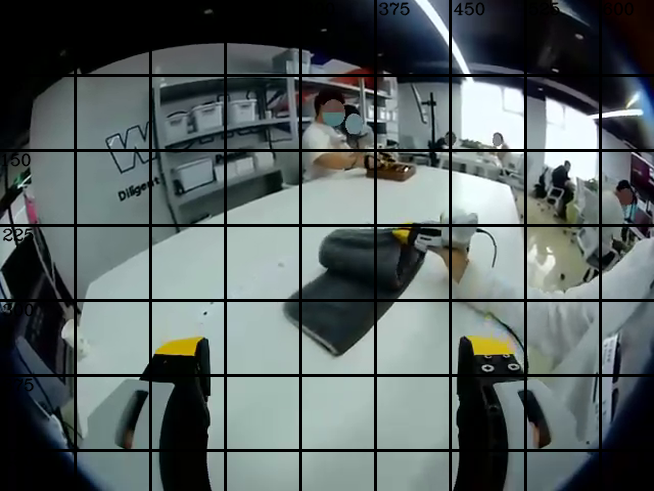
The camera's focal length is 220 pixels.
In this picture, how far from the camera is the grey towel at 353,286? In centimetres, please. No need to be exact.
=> 45
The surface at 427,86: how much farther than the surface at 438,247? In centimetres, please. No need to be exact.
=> 414
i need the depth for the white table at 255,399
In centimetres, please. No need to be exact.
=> 25
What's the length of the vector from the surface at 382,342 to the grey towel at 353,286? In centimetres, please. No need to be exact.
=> 14
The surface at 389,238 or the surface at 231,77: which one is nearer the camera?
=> surface at 389,238
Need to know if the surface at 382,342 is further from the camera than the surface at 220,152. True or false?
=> False
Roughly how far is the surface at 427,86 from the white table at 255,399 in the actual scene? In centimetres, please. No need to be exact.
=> 709
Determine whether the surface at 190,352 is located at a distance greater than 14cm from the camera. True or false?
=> False
